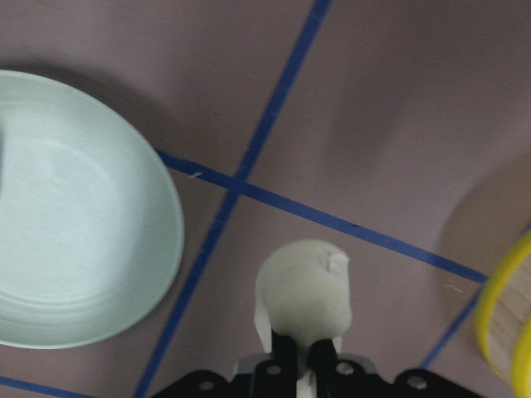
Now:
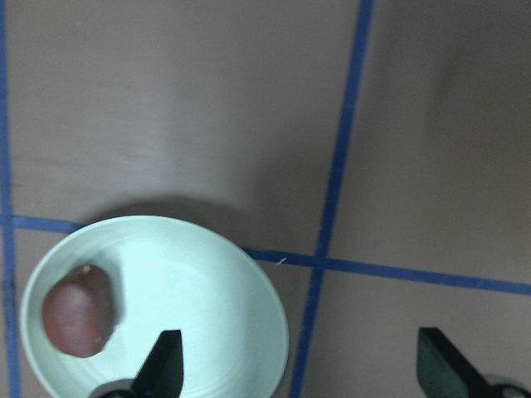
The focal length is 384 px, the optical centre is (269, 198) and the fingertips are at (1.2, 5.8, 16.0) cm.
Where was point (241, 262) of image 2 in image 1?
[150, 164]
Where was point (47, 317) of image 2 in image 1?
out of view
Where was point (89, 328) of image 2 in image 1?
out of view
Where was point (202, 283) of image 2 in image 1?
[100, 178]
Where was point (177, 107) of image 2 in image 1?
out of view
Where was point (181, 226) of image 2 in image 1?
[87, 103]
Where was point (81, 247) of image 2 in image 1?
out of view
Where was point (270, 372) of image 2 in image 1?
[152, 290]
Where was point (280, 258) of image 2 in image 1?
[195, 171]
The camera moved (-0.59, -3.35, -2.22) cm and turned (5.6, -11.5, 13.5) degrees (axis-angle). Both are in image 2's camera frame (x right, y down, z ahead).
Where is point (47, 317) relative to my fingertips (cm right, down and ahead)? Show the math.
In image 1: out of view, so can't triangulate
Depth by eye ≈ 27.0 cm
Right of the camera = (x - centre x) * depth / focal length = (47 - 269) * 27.0 / 384 = -15.6 cm
Down from the camera = (y - centre y) * depth / focal length = (317 - 198) * 27.0 / 384 = 8.4 cm
From the fingertips = (right, down, depth) - fingertips = (-15.6, 8.4, 27.0) - (1.2, 5.8, 16.0) = (-16.8, 2.6, 11.0) cm
Would closing now pinch that exact spot? no
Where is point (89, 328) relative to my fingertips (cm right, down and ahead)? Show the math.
In image 1: out of view, so can't triangulate
Depth by eye ≈ 27.3 cm
Right of the camera = (x - centre x) * depth / focal length = (89 - 269) * 27.3 / 384 = -12.8 cm
Down from the camera = (y - centre y) * depth / focal length = (328 - 198) * 27.3 / 384 = 9.2 cm
From the fingertips = (right, down, depth) - fingertips = (-12.8, 9.2, 27.3) - (1.2, 5.8, 16.0) = (-14.0, 3.4, 11.3) cm
Would closing now pinch that exact spot? no
